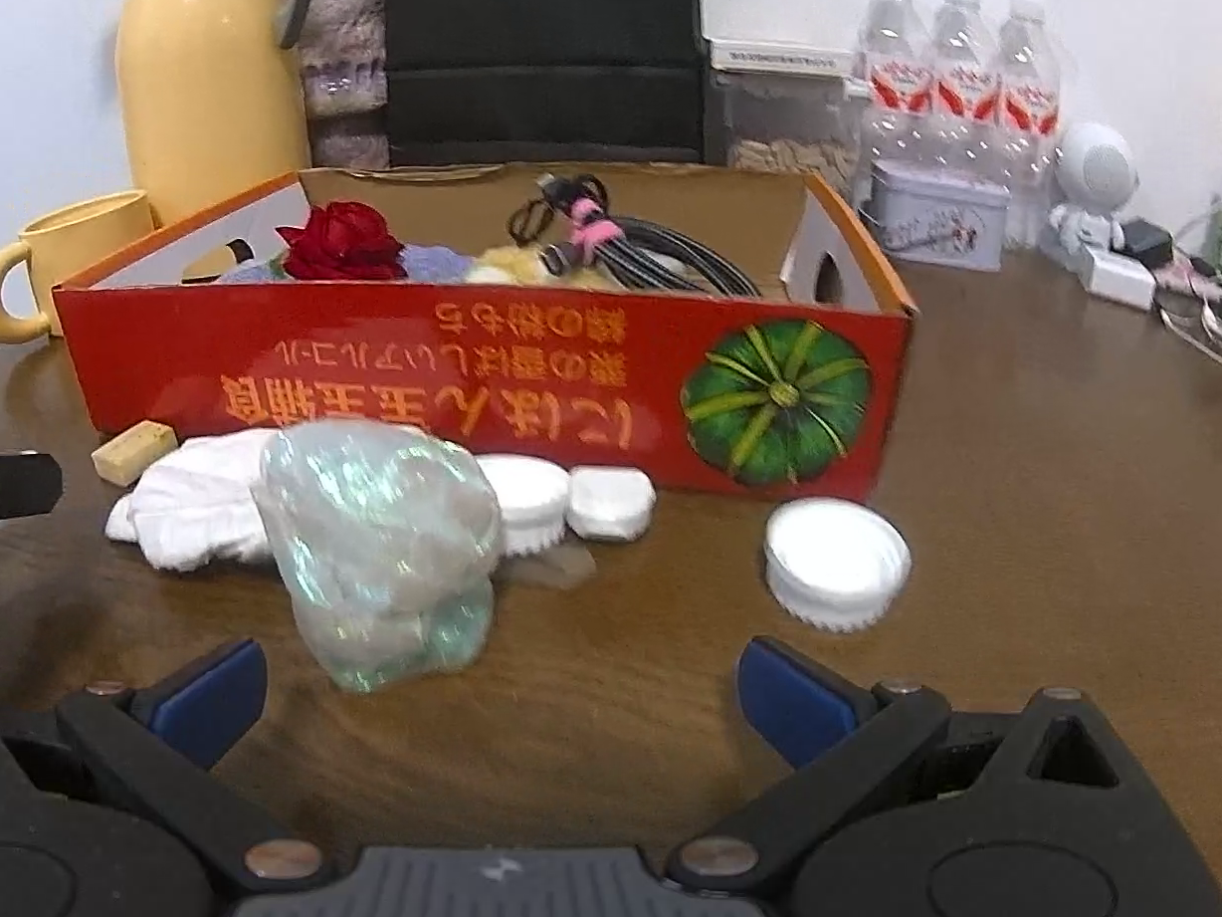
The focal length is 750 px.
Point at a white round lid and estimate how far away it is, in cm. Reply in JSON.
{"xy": [836, 561], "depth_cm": 18.9}
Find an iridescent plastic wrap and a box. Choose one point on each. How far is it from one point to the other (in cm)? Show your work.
Iridescent plastic wrap: pixel (383, 520), depth ≈ 16.4 cm
Box: pixel (769, 394), depth ≈ 21.9 cm
Difference across the image ≈ 11.4 cm
Depth difference = 21.9 - 16.4 = 5.5 cm
Distance = √(difference across the image² + depth difference²) = √(11.4² + 5.5²) = 12.7 cm
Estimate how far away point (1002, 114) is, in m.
0.467
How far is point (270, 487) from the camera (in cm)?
17.1
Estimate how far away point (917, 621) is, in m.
0.188
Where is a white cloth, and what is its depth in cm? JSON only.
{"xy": [189, 511], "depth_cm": 22.5}
